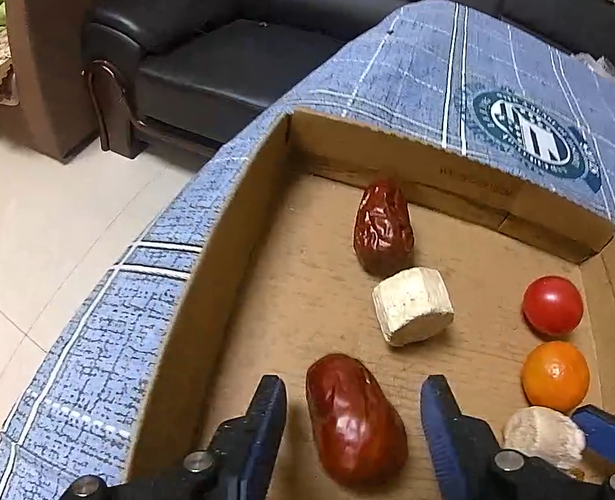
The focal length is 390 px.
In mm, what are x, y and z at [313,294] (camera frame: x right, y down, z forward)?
(3, 19, 165)

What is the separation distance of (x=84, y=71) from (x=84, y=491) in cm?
142.0

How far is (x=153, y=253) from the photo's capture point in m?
0.17

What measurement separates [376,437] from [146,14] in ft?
4.11

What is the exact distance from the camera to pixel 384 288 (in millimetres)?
145

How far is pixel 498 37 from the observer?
432mm

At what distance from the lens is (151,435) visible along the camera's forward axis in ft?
0.32

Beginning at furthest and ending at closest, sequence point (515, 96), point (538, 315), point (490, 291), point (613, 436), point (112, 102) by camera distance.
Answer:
point (112, 102)
point (515, 96)
point (490, 291)
point (538, 315)
point (613, 436)

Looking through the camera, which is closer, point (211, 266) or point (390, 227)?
point (211, 266)

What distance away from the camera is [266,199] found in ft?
0.58

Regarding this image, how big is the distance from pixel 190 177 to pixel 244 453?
1280 millimetres

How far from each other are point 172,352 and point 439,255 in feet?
0.44

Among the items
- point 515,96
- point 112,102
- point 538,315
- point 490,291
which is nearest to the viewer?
point 538,315

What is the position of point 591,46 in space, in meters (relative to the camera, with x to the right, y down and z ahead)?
(0.854, -0.673, 0.869)

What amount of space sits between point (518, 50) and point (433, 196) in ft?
1.29

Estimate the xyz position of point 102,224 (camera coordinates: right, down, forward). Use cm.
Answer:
(-65.3, -9.1, 112.8)

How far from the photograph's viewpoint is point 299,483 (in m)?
0.12

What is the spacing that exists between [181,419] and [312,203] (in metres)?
0.12

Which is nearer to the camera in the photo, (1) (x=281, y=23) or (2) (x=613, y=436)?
(2) (x=613, y=436)

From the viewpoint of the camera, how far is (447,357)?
155 mm

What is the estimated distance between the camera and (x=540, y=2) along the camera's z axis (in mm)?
872

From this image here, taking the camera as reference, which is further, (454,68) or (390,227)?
(454,68)

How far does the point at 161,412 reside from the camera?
0.342 feet
